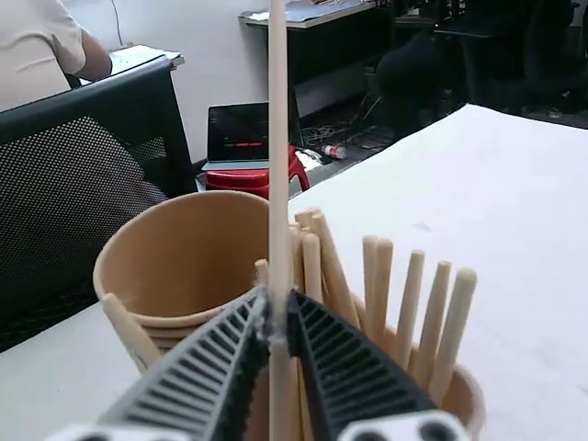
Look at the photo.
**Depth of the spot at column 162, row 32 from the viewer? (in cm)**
I'd say 215.2 cm.

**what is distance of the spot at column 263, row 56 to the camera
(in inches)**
97.6 in, roughly.

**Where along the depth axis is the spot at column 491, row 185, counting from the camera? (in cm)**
50.5 cm or so.

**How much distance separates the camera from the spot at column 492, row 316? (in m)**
Depth: 0.354 m.

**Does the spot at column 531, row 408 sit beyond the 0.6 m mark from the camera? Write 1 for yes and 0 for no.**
0

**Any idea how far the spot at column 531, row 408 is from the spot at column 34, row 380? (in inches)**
Best guess: 16.6 in.

